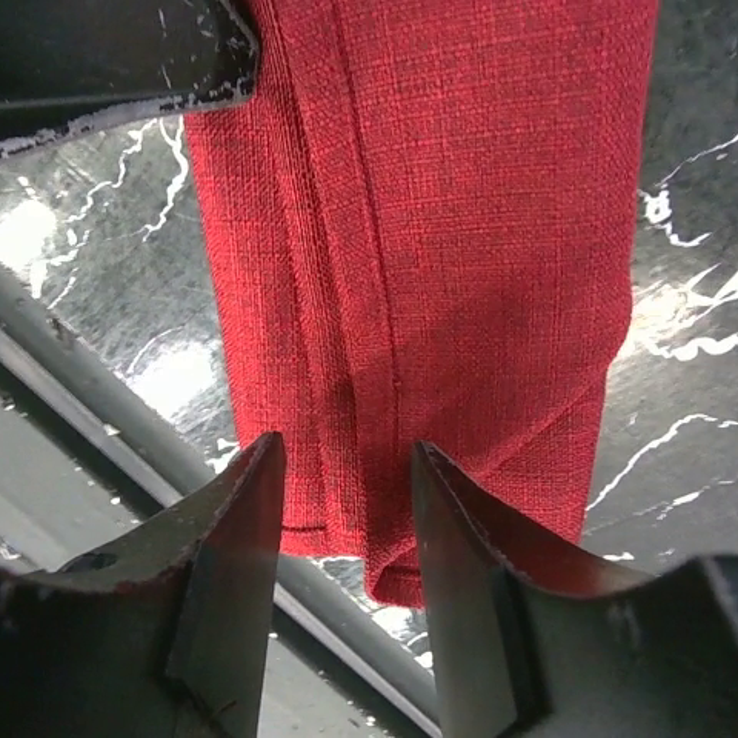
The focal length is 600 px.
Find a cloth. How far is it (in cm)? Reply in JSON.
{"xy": [418, 191], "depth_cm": 12.9}
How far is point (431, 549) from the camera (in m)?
0.109
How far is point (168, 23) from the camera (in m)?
0.102
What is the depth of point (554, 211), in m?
0.127
